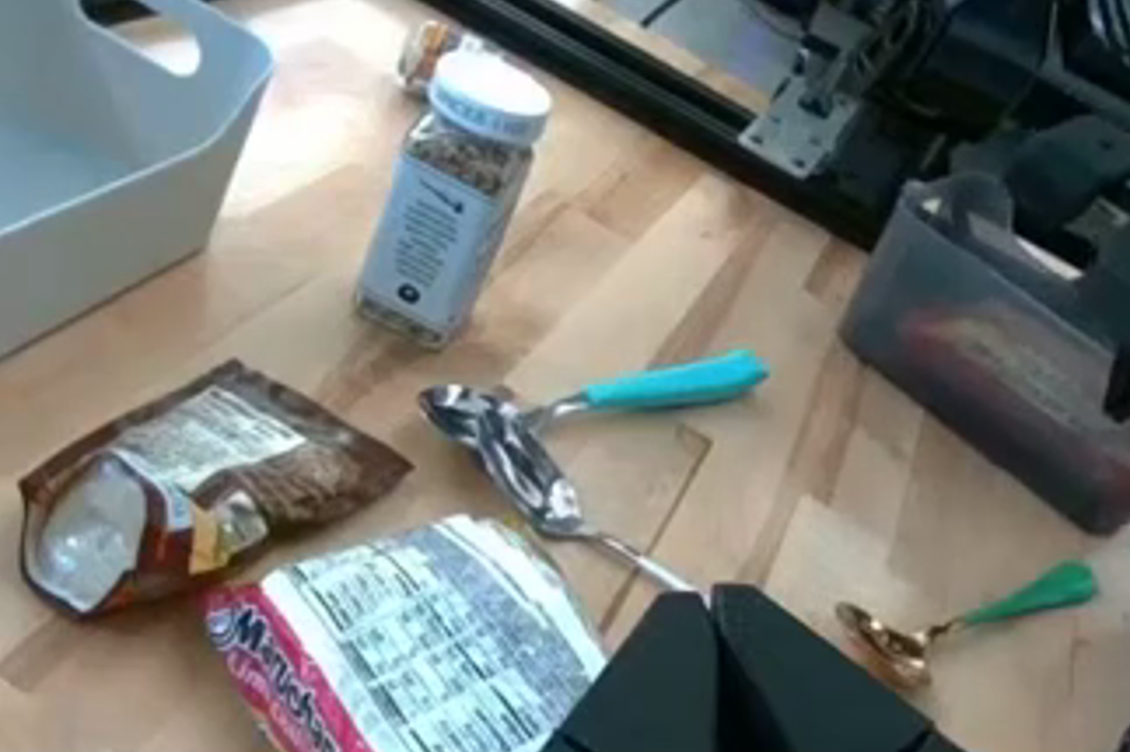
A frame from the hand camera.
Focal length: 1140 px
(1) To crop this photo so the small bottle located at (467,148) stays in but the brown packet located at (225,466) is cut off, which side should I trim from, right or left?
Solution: Left.
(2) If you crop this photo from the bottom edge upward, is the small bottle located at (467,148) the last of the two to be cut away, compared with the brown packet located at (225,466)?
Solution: Yes.
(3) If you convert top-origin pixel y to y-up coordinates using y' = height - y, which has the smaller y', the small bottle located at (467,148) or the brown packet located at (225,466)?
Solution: The brown packet.
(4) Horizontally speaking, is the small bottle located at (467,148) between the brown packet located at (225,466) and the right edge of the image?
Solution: Yes.
